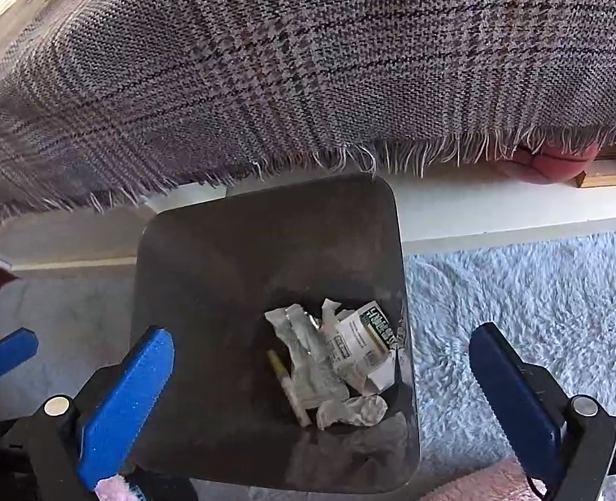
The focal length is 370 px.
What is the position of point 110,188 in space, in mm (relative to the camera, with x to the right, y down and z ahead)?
(-162, -48, 269)

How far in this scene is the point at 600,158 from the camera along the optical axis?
0.33 metres

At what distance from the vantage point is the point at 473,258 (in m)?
0.42

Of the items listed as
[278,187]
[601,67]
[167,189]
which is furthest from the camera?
[167,189]

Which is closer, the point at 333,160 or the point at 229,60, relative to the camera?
the point at 229,60

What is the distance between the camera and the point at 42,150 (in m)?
0.22

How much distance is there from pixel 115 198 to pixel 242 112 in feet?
0.52

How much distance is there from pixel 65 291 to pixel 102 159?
0.50 metres

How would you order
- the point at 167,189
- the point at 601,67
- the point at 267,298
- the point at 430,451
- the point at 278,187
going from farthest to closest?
the point at 430,451, the point at 167,189, the point at 278,187, the point at 267,298, the point at 601,67

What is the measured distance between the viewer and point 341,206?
0.23 metres

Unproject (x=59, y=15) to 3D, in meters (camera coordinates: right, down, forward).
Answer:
(-0.160, -0.145, 0.159)

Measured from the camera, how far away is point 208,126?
0.21 m

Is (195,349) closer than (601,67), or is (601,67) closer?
(601,67)

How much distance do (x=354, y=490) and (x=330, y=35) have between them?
0.737 feet

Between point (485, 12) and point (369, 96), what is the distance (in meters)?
0.08

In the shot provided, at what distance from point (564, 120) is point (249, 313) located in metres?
0.23

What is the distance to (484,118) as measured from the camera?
0.19 metres

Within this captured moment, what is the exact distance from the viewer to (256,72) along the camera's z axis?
0.17 metres

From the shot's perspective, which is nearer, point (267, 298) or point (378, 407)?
point (378, 407)

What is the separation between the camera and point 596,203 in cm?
34.7

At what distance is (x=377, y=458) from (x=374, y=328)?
7.2cm

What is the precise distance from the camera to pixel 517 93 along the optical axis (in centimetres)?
16.5

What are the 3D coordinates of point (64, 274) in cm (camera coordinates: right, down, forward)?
(-45.8, 5.2, 58.8)
